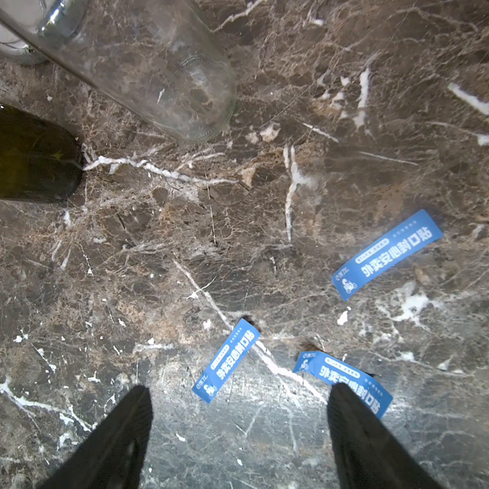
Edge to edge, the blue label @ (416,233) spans twenty millimetres.
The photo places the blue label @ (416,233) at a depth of one hundred eighty-four millimetres.
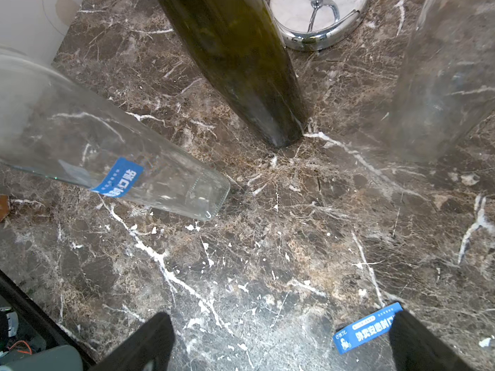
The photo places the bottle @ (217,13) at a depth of one hundred forty-eight millimetres.
